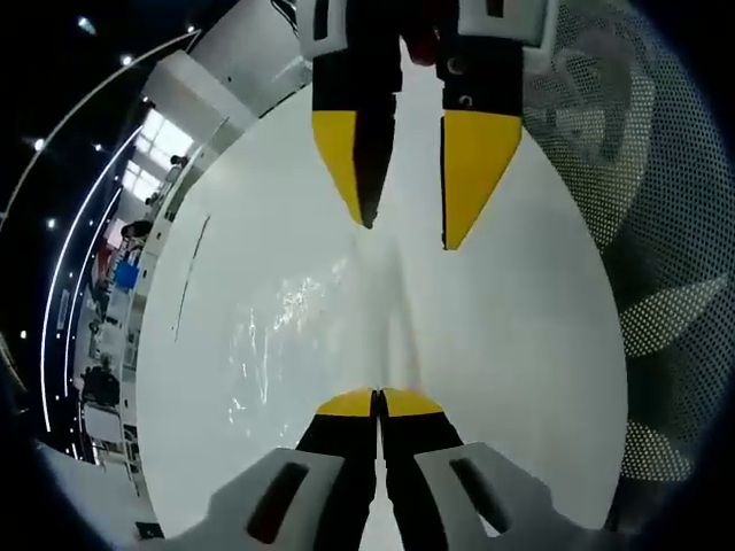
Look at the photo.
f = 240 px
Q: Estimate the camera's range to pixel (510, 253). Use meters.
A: About 0.14 m from the camera.
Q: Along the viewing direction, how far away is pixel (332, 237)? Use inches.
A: About 9 in from the camera.
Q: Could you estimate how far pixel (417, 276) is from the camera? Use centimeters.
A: 16 cm from the camera.
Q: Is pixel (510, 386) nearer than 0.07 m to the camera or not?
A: nope
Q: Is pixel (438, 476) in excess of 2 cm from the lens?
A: yep
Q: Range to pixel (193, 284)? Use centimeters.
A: I'd estimate 37 cm.
